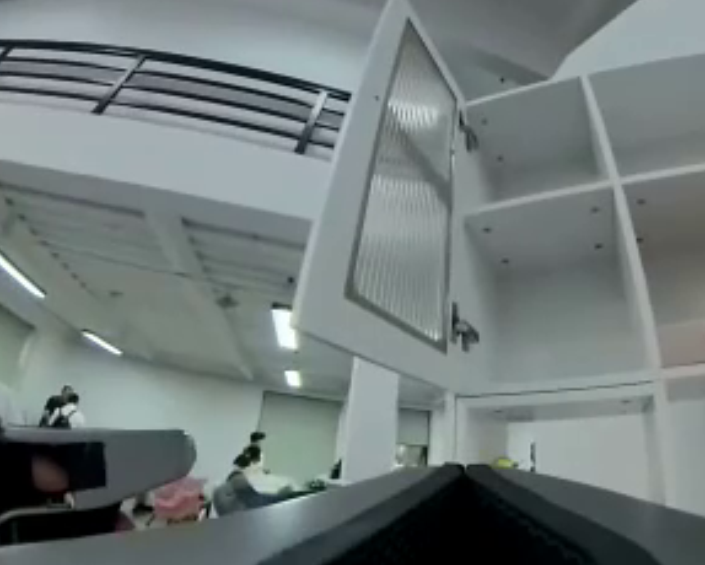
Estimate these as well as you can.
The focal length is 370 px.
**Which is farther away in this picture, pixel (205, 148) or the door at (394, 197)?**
Pixel (205, 148) is deeper.

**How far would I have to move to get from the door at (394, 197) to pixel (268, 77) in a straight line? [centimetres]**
280.7 cm

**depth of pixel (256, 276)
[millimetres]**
It's about 3530 mm away.

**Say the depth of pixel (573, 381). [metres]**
Somewhere near 0.396 m.

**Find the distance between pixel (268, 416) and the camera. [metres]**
6.564 m, roughly.

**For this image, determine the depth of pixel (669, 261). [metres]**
It's roughly 0.559 m from the lens.

